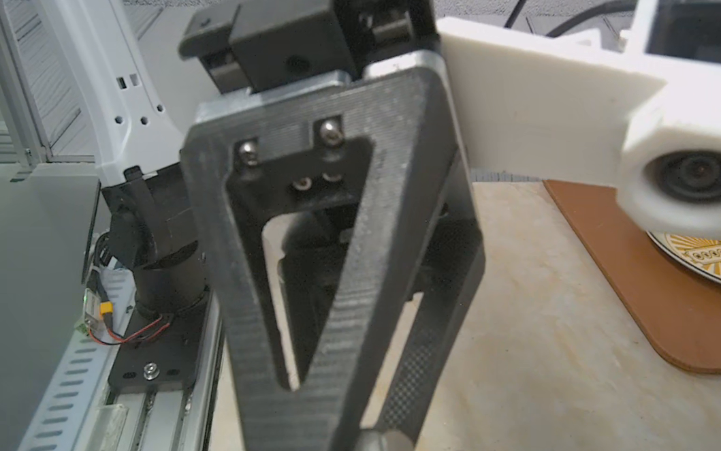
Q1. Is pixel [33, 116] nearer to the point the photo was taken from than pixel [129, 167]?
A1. No

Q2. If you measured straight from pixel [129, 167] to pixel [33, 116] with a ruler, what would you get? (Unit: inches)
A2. Approximately 14.1 inches

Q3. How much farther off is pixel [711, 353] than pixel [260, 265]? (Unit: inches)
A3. Approximately 13.3 inches

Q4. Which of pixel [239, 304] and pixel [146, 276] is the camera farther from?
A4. Pixel [146, 276]

